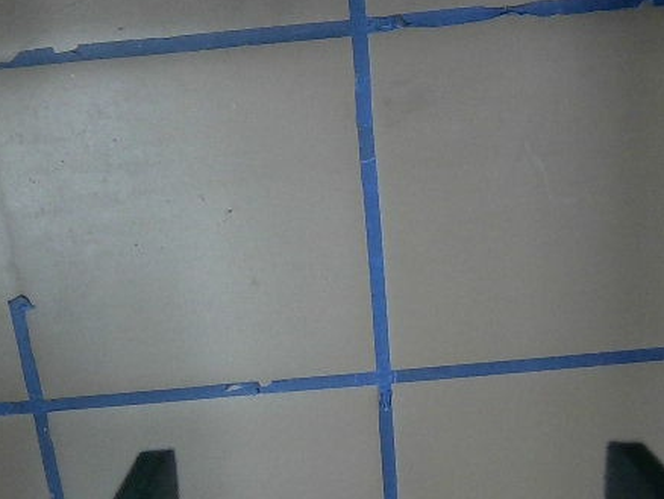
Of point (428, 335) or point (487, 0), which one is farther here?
point (428, 335)

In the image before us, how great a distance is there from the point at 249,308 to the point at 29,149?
7.02 inches

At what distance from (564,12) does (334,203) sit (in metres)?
0.189

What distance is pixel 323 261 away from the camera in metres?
0.478

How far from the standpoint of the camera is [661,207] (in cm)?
46.7

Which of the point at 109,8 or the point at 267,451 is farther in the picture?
the point at 267,451

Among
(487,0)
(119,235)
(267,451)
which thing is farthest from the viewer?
(267,451)

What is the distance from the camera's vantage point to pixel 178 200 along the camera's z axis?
1.523 ft

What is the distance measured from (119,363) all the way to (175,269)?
0.082m

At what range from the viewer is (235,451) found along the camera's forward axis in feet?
1.709

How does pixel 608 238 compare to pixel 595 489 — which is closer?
pixel 608 238

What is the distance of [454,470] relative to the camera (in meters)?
0.527

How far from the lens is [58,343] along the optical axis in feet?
1.624

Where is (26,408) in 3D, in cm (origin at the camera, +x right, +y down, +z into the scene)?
(-21.8, 11.4, 51.0)

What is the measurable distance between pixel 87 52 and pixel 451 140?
23.8 cm

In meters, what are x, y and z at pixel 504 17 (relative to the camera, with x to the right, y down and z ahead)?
(0.108, -0.145, 0.429)

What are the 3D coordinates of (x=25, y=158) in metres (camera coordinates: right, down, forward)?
(-0.200, -0.059, 0.455)

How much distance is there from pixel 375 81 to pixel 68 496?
37.7cm

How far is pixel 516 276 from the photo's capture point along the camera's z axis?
1.579 feet

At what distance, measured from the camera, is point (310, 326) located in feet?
1.614

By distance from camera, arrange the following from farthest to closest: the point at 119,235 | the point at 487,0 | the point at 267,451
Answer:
the point at 267,451 > the point at 119,235 > the point at 487,0

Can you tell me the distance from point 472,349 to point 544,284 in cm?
6.8

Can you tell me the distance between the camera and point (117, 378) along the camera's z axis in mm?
503
